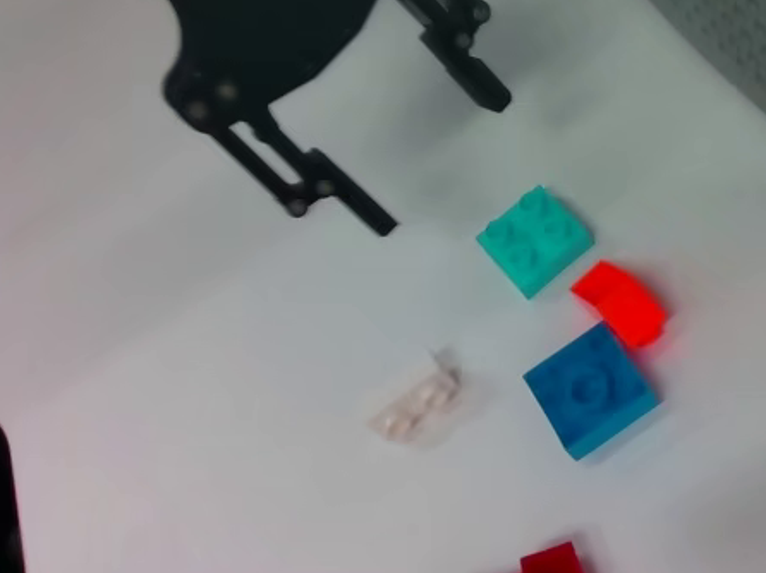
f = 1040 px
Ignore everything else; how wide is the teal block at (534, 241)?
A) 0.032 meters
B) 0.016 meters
A

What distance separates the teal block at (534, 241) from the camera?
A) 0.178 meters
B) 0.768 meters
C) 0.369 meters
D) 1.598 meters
C

